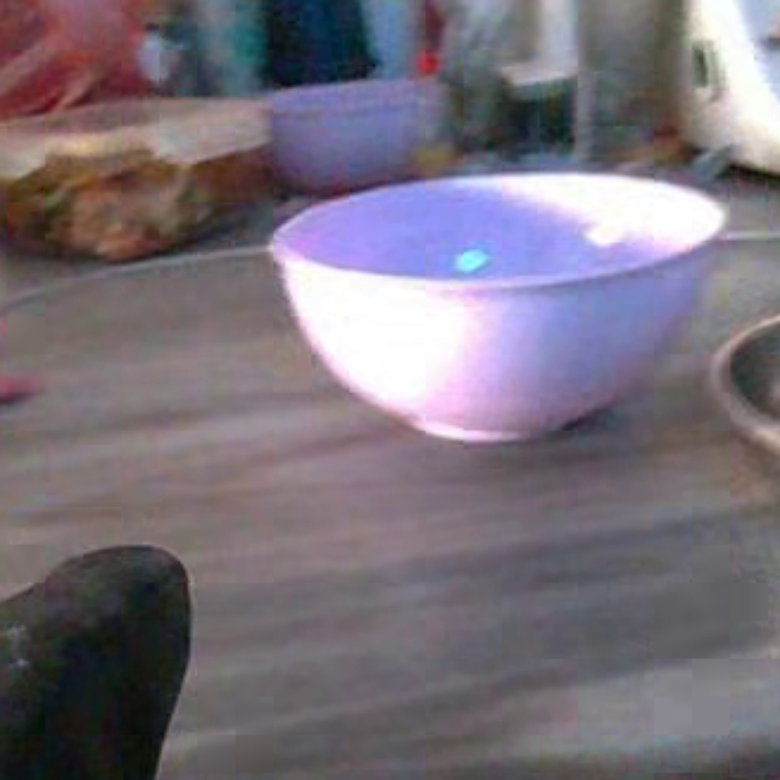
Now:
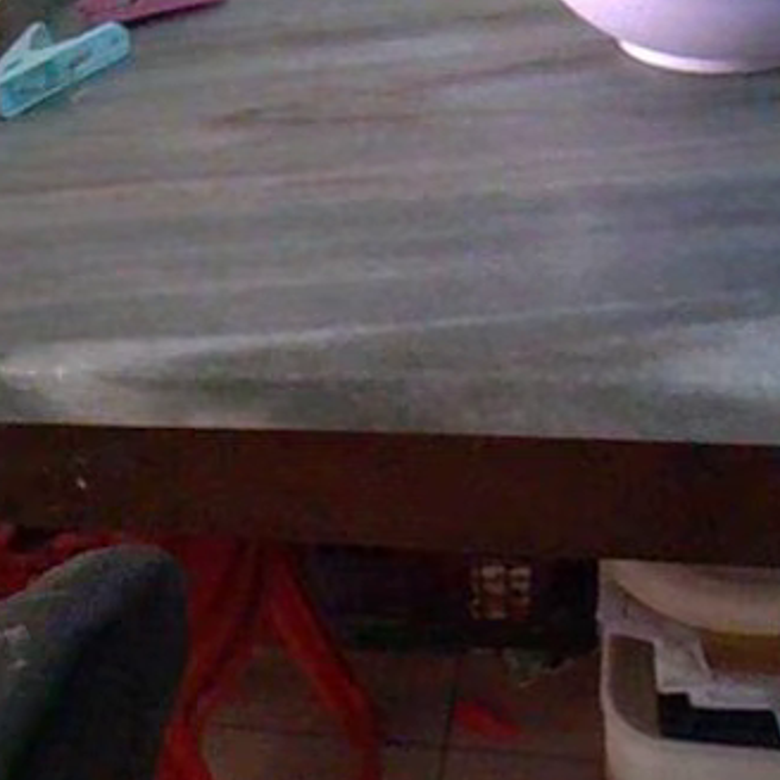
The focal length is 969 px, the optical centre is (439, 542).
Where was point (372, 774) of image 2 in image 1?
out of view
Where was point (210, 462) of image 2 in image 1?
out of view
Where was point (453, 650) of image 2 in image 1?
out of view
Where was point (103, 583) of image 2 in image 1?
on the gripper
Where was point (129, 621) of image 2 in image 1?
on the gripper
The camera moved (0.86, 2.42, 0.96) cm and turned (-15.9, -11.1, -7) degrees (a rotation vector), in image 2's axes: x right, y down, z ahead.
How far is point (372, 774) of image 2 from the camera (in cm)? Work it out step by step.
In image 1: out of view, so can't triangulate
Depth ~ 84.4 cm
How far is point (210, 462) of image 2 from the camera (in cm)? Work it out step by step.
In image 1: out of view, so can't triangulate
Depth ~ 22.8 cm
